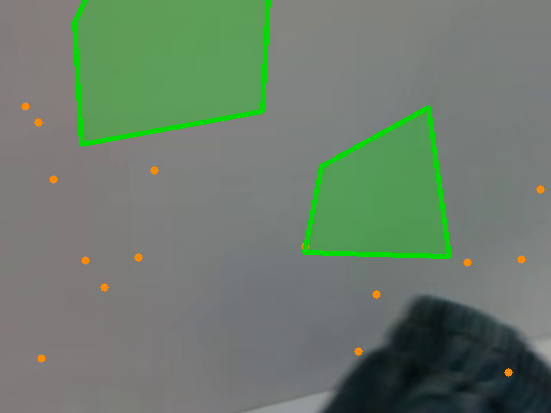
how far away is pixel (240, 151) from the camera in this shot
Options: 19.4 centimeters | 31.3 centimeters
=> 31.3 centimeters
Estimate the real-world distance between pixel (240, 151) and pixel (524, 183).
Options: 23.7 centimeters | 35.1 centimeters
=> 23.7 centimeters
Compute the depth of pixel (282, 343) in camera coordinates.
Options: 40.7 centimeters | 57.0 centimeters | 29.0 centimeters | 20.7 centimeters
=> 40.7 centimeters
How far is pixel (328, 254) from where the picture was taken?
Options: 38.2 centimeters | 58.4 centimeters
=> 38.2 centimeters
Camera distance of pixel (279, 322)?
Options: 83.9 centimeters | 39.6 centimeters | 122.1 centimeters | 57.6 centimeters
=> 39.6 centimeters
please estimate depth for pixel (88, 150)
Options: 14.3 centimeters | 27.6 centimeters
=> 27.6 centimeters
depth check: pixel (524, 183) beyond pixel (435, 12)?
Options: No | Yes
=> Yes
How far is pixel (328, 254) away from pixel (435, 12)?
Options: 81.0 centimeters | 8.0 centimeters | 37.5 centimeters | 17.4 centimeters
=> 17.4 centimeters
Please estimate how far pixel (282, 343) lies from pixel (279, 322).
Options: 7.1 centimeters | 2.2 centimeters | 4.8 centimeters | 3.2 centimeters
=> 2.2 centimeters
